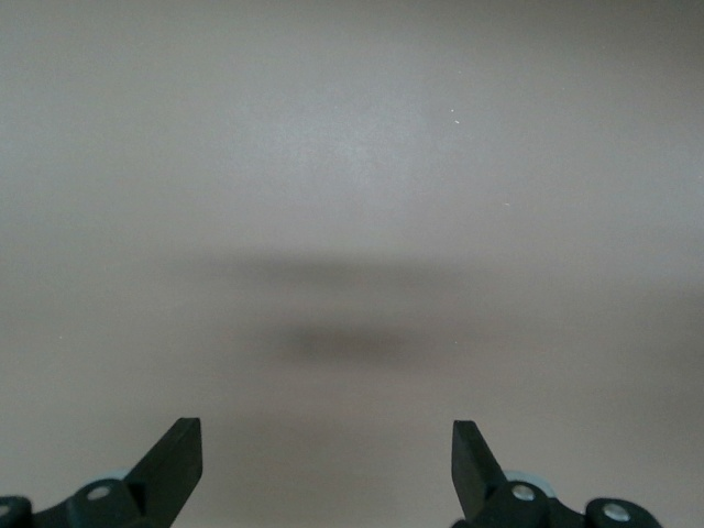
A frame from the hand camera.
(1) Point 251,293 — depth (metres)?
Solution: Approximately 0.462 metres
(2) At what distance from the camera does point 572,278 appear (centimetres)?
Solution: Approximately 46.5 centimetres
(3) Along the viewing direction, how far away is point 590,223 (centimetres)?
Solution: Approximately 45.4 centimetres
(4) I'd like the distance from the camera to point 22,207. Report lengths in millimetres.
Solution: Approximately 446 millimetres
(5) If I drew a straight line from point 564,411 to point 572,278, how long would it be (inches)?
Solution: Approximately 6.1 inches
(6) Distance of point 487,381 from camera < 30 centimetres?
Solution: No
